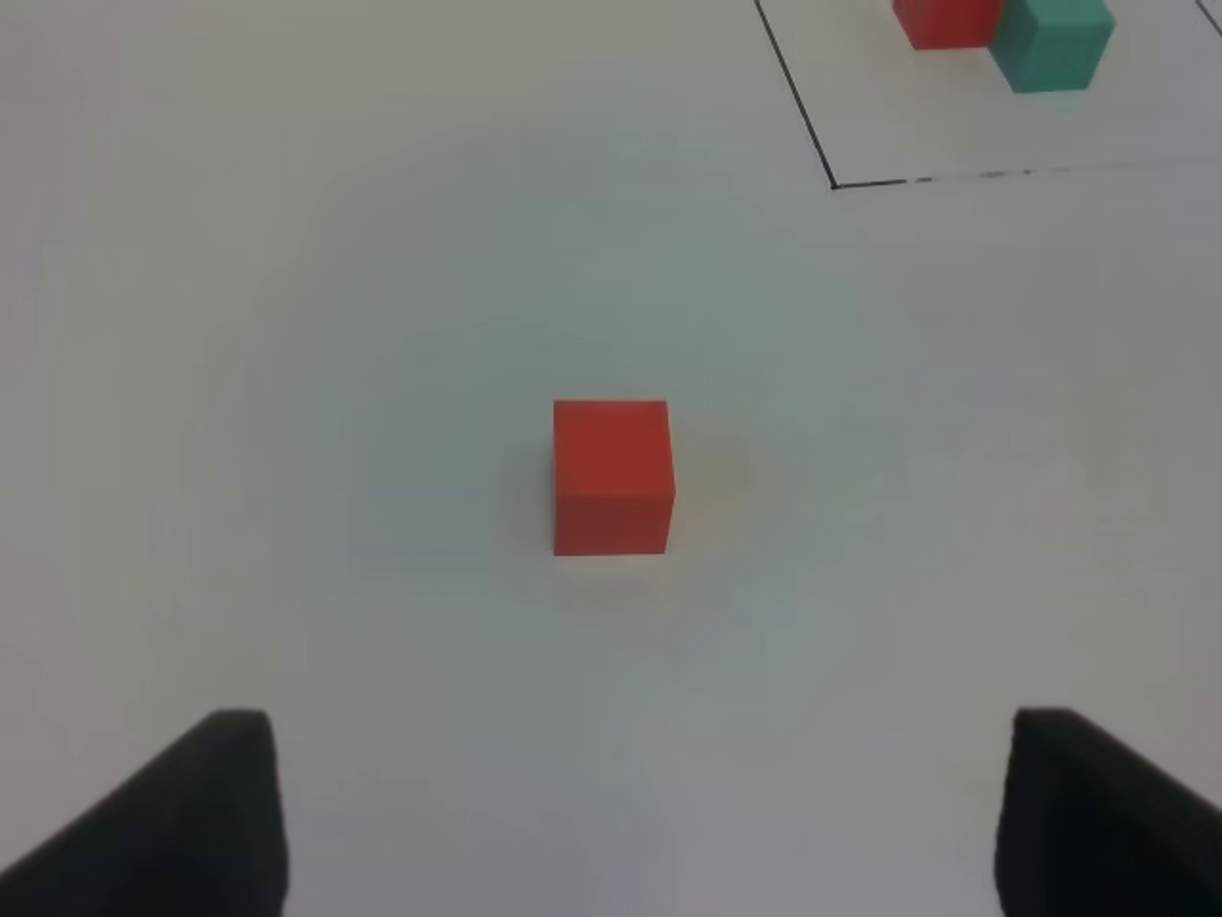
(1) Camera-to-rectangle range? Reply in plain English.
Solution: The rectangle is at a depth of 0.494 metres.
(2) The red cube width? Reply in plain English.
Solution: Measured across, the red cube comes to 0.037 metres.
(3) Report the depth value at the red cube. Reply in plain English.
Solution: The red cube lies at roughly 0.356 metres from the camera.
